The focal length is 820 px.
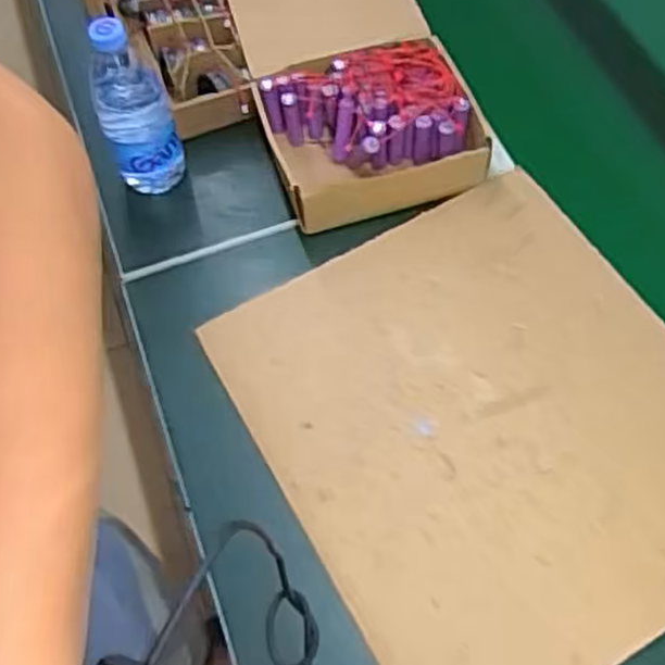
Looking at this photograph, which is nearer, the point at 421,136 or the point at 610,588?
the point at 610,588

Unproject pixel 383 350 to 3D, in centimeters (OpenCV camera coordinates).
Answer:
(4.9, 1.7, 78.9)

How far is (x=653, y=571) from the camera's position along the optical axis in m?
0.66

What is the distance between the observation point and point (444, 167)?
83.0 cm

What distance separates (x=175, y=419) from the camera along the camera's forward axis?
0.78m

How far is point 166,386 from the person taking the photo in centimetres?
79.8

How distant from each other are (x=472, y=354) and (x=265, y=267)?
23.6cm

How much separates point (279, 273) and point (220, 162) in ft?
0.51

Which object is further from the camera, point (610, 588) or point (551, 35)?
point (551, 35)

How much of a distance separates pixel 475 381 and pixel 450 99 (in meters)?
0.30

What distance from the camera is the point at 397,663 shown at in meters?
0.66

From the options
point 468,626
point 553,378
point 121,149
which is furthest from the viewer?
point 121,149

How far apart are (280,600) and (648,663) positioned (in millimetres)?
307

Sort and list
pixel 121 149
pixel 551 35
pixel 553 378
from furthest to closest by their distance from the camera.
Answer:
pixel 551 35, pixel 121 149, pixel 553 378

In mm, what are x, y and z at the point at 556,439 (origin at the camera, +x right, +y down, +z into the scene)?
(201, 96, 726)

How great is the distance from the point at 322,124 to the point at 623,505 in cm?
51.5

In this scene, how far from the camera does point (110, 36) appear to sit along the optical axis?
733mm

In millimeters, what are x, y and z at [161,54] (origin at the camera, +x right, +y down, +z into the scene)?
(-195, -317, 949)

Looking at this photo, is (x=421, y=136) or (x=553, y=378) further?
(x=421, y=136)

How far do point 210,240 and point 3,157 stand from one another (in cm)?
59.6

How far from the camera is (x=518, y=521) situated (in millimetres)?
696

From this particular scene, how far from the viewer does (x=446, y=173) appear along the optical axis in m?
0.84

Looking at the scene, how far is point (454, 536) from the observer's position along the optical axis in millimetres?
693
